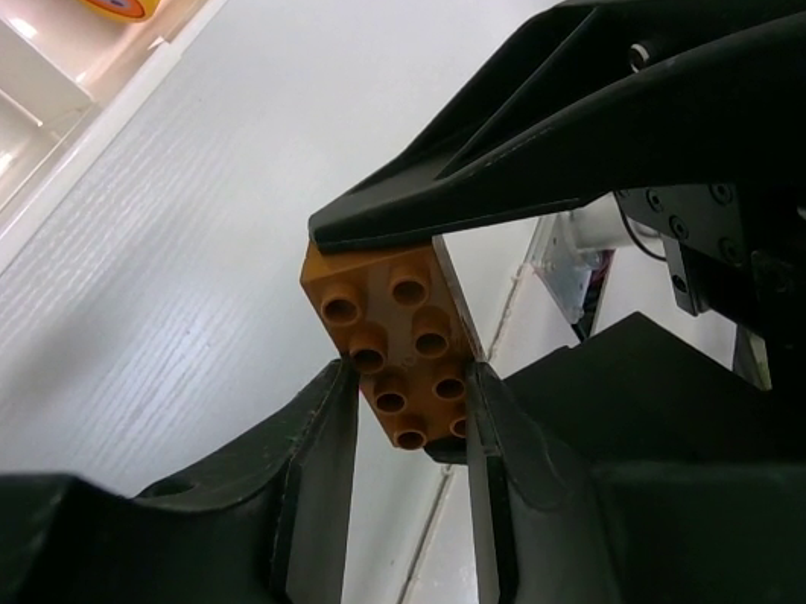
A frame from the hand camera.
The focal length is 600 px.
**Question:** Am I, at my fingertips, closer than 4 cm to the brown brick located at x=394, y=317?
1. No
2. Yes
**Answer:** 2

